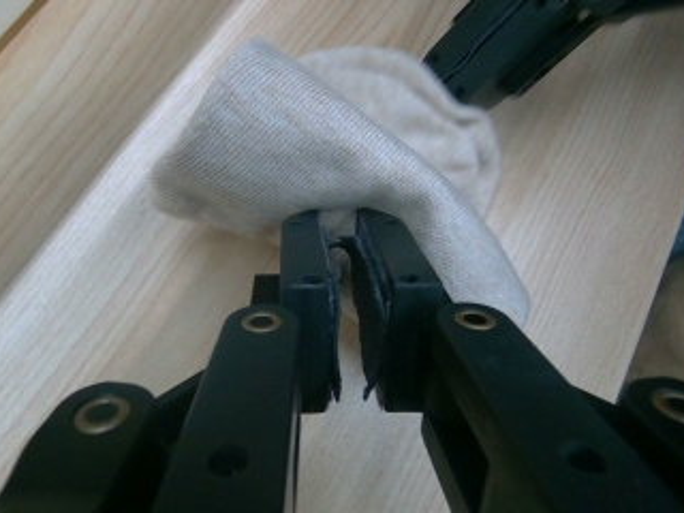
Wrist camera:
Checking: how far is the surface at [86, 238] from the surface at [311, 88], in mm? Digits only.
78

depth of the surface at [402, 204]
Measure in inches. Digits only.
3.5

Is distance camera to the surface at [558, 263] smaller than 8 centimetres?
No.

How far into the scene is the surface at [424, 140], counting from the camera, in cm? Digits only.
10.9

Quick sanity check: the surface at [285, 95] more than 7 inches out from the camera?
No.

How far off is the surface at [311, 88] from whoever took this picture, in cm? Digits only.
8.4

